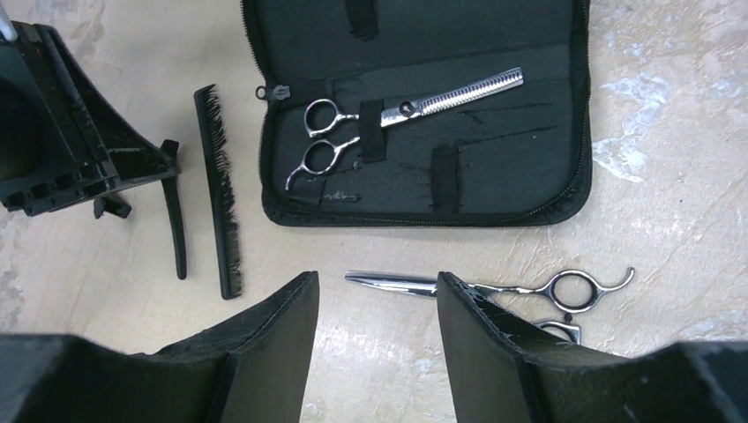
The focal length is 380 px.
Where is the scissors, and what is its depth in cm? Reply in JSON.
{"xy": [414, 109], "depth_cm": 24.4}
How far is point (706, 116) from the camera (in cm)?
19.9
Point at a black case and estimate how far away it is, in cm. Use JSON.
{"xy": [487, 165], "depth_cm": 22.6}
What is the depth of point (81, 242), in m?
0.355
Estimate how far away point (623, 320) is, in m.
0.206
